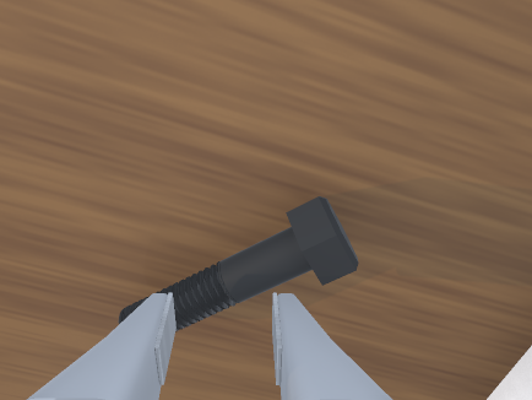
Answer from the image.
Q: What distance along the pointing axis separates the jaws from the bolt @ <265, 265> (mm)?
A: approximately 11 mm
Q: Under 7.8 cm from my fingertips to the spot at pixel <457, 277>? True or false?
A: false
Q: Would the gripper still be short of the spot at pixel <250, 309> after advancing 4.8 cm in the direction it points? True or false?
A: false
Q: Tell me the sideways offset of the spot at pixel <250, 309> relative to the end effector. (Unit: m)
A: right 0.01 m
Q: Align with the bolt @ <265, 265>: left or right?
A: right
